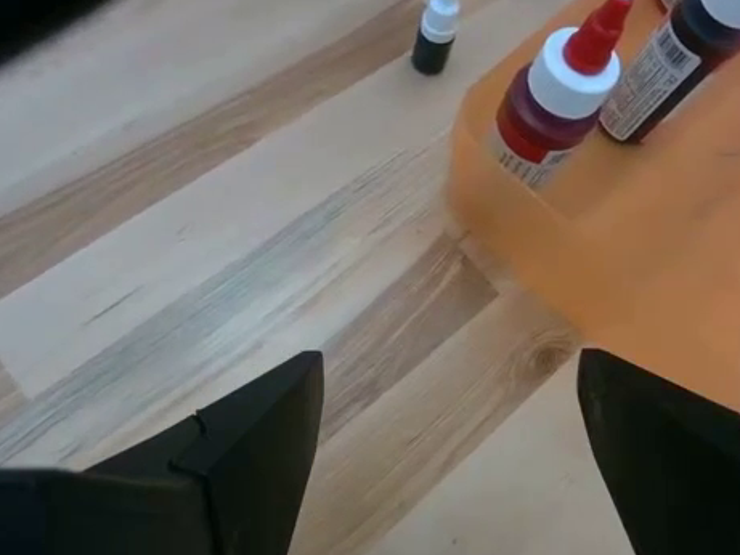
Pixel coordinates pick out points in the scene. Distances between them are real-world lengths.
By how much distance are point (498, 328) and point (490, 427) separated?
4.6 cm

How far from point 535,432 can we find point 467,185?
113mm

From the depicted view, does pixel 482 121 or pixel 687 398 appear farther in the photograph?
pixel 482 121

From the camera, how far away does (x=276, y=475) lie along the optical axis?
8.0 cm

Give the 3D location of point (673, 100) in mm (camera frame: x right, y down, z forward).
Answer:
(149, -87, 244)

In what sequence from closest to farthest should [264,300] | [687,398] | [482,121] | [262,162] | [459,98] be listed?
1. [687,398]
2. [482,121]
3. [264,300]
4. [262,162]
5. [459,98]

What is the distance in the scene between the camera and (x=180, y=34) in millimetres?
274

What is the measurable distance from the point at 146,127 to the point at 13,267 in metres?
0.09

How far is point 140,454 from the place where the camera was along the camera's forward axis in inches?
2.59

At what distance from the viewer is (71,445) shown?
211 millimetres

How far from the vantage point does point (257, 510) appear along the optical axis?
0.07 meters

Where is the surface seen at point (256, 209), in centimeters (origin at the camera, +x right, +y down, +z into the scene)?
(-5.3, -3.2, 24.8)

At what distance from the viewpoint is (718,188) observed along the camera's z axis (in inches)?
10.83

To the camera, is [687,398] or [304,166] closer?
[687,398]

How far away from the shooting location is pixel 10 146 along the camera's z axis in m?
0.25

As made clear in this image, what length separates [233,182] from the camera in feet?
0.83

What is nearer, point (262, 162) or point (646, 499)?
point (646, 499)

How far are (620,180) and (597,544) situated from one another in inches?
7.11

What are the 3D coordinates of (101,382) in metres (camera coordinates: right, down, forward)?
(-0.109, 0.043, 0.219)

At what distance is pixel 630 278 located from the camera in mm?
254

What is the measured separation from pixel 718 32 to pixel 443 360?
0.592 ft

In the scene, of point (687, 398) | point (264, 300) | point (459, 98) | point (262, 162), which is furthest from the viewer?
point (459, 98)

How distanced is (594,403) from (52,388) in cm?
21.1
